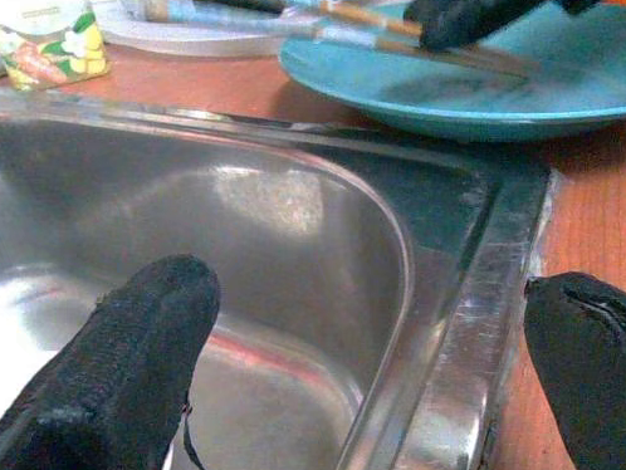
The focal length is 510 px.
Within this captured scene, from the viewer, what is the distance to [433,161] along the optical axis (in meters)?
0.231

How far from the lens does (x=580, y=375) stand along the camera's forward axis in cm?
7.9

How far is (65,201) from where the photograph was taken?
363mm

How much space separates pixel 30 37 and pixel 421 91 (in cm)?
28.9

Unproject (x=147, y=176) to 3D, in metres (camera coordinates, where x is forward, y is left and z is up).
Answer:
(0.318, 0.102, 0.036)

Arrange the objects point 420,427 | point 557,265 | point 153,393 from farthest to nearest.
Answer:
point 557,265 → point 420,427 → point 153,393

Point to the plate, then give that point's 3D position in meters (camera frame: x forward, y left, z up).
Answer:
(570,72), at (0.288, -0.147, 0.093)

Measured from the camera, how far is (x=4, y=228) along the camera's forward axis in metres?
0.377

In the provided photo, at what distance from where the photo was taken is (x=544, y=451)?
0.115 metres

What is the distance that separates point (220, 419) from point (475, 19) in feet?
0.845

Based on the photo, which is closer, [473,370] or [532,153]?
[473,370]

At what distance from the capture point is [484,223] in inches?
7.44

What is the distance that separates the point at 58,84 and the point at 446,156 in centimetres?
31.9

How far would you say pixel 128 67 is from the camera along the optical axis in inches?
16.86

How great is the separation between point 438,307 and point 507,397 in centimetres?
3.5

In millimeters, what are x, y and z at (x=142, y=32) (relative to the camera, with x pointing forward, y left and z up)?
(455, 151, 180)

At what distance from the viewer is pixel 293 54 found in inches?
11.86
